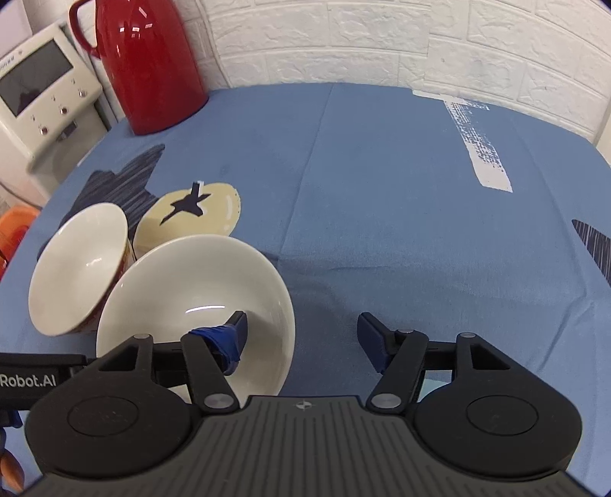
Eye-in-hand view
- Please tell me the depth of pixel 299,318 as seen from the camera.
1. 7 inches 2. 4 inches
- 1. 7 inches
- Estimate the distance between the camera and pixel 275,122.
1. 12 inches 2. 18 inches 3. 25 inches
- 1. 12 inches
- Looking at this photo, is pixel 236,221 or pixel 216,114 farther from where the picture was taken?
1. pixel 236,221 2. pixel 216,114
- 2. pixel 216,114
- Out of pixel 504,114 and pixel 138,273, which one is the farther away?
1. pixel 138,273 2. pixel 504,114
- 2. pixel 504,114
- Does the gap between the lens and pixel 416,176 exceed 7.4 inches?
1. Yes 2. No
- 1. Yes
- I need the actual distance from pixel 138,273 to pixel 416,176, not the on-screen one.
1. 16 inches 2. 28 inches 3. 5 inches 4. 9 inches
- 4. 9 inches
- In the actual world, pixel 299,318 is how far from pixel 275,122?
1. 10 inches 2. 2 inches 3. 5 inches
- 1. 10 inches
